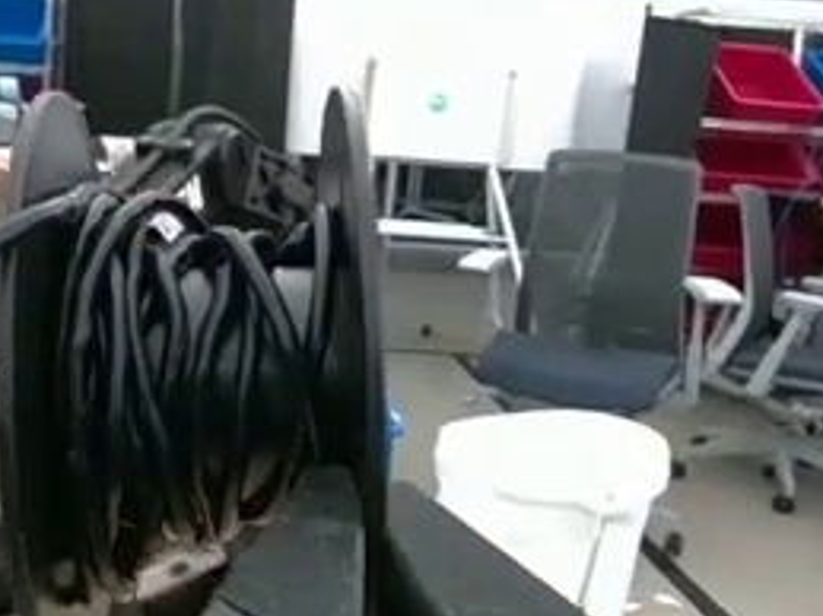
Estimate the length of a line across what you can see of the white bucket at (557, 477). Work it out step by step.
Actual span ≈ 42.2 cm
Opposite edges: (437, 461), (644, 532)
Apparent span = sqrt((644 - 437)^2 + (532 - 461)^2) = 219 px
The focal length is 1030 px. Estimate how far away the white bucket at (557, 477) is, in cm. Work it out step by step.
Distance = focal length * actual span / apparent span = 1030 * 42.2 / 219 = 198.5 cm
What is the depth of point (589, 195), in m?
3.061
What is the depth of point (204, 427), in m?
0.122
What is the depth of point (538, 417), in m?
2.014
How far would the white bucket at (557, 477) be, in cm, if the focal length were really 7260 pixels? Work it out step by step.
Distance = focal length * actual span / apparent span = 7260 * 42.2 / 219 = 1399.0 cm
